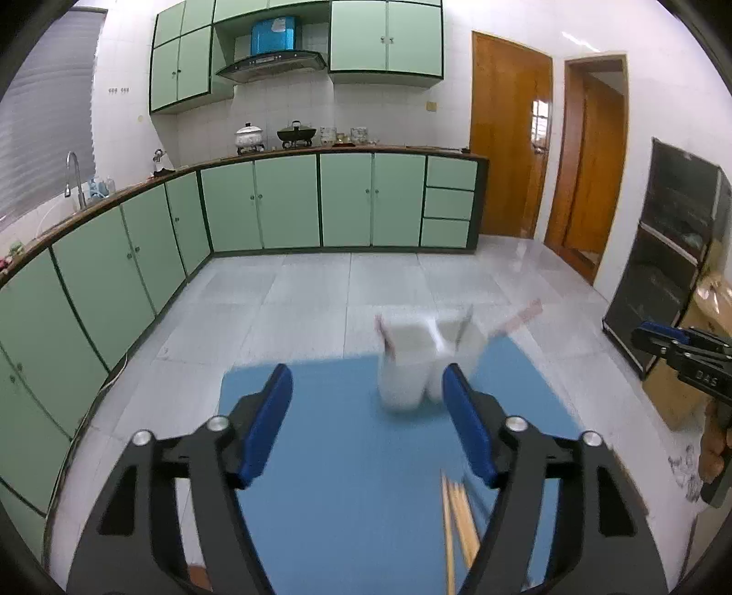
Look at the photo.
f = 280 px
**Tell me the distance between the camera and pixel 280,376. (Unit: m) No need to be exact.**
about 0.1 m

**How much distance separates the camera from pixel 249,233? (Unit: m) No need to be exact.**
about 2.0 m

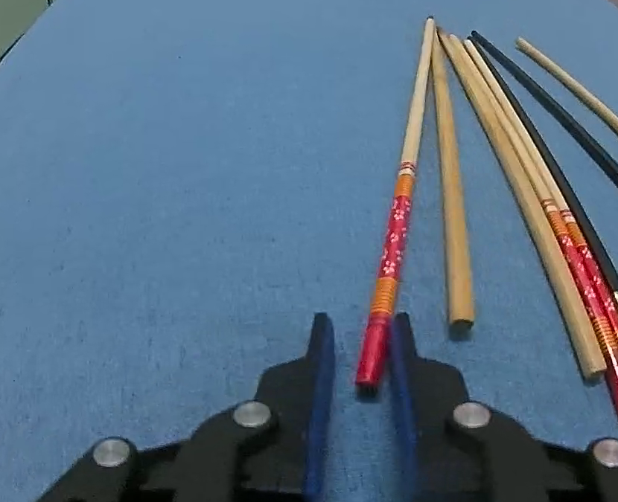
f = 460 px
**Tell me the distance between the camera and pixel 31,440. (Unit: m) No need to be exact.**
about 0.1 m

**How much distance separates the camera from pixel 235,110? (Unit: m) No need to be exact.**
about 0.2 m

